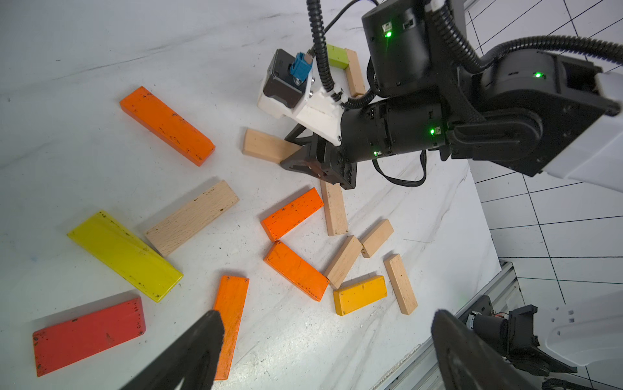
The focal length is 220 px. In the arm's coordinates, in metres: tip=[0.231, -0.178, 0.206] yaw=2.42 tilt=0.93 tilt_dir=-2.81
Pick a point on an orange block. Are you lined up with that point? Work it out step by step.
Orange block: pixel (232, 304)
Spot straight below the gripper: (230, 290)
Offset right in the picture: about 0.003 m
Offset up in the picture: about -0.013 m
Picture right, in the arm's axes = (cos(yaw), sin(yaw)) = (cos(2.42), sin(2.42)) = (-0.751, 0.661)
Picture up, in the arm's axes = (-sin(yaw), cos(yaw)) = (-0.661, -0.751)
Move = offset right * picture right + offset up * picture up = 0.003 * (-0.751, 0.661) + (-0.013) * (-0.661, -0.751) = (0.006, 0.012) m
New position = tip + move = (0.231, -0.178) + (0.006, 0.012) = (0.237, -0.166) m
Length of the move = sqrt(0.006^2 + 0.012^2) = 0.013 m
Lined up (within 0.02 m)? 0.013 < 0.02, so yes
